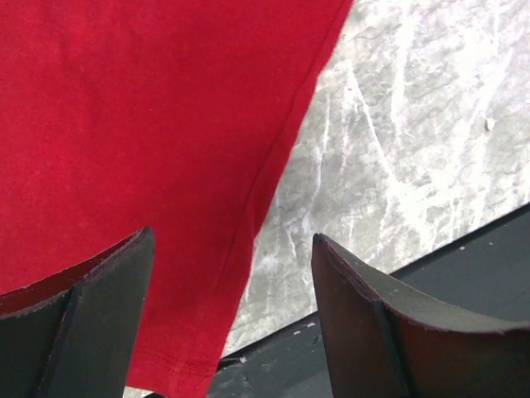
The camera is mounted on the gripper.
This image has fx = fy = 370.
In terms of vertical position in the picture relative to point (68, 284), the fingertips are further up.
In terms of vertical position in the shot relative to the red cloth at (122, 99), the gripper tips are further down.
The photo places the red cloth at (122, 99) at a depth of 7.9in.
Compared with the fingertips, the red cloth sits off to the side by 2.5in to the left.
